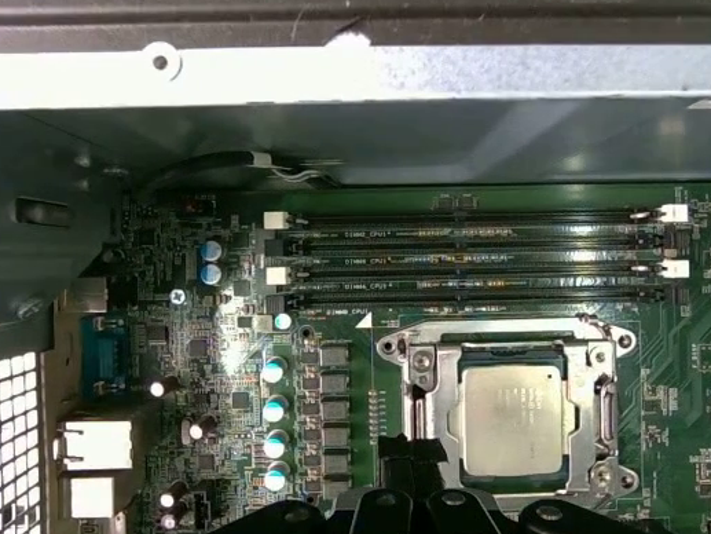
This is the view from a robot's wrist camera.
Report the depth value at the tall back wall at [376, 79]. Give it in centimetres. 6.6 cm
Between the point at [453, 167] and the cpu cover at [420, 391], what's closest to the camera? the point at [453, 167]
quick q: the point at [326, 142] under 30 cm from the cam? yes
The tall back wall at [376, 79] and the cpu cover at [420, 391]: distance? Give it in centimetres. 16.3 cm
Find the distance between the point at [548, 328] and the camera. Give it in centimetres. 21.2 cm
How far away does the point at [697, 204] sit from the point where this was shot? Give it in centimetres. 21.2 cm
